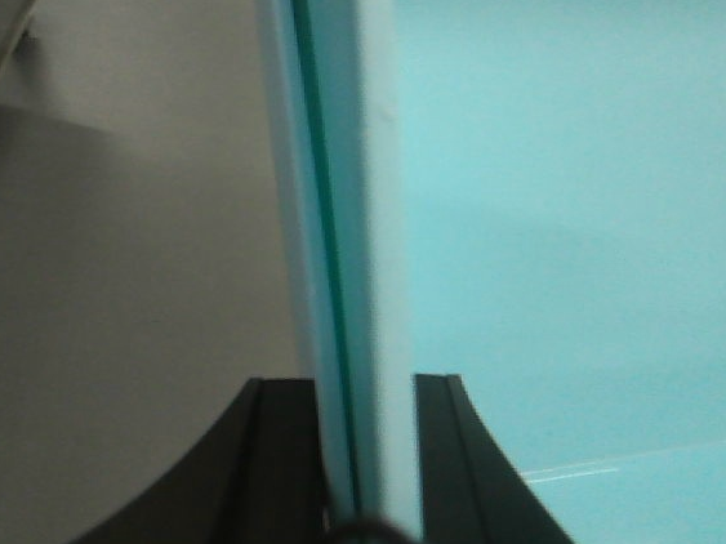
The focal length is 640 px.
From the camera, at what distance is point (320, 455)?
3.54 inches

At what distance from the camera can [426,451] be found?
8.8 cm

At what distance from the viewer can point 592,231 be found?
0.203 meters

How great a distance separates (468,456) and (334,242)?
0.034 meters

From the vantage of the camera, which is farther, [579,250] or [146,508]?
[579,250]

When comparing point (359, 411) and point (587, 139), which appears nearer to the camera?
point (359, 411)

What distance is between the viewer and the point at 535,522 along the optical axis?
0.250 feet

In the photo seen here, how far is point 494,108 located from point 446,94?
0.050 ft

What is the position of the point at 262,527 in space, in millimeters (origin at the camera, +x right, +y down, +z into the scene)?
(-12, 30, 77)

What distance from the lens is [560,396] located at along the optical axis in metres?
0.231

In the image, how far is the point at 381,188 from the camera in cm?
7.1

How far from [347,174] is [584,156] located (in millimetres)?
134

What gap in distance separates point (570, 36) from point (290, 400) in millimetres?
131

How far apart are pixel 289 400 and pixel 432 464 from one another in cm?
2.7

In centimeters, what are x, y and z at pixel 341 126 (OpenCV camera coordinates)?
(-0.3, -1.8, 7.9)

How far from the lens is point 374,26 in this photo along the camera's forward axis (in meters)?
0.067

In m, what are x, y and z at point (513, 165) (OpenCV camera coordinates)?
(0.045, -0.032, 0.189)

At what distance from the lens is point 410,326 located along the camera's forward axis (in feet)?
0.705

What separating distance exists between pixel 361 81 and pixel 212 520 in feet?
0.170

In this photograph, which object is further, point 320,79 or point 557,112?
point 557,112

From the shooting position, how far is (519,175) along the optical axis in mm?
191
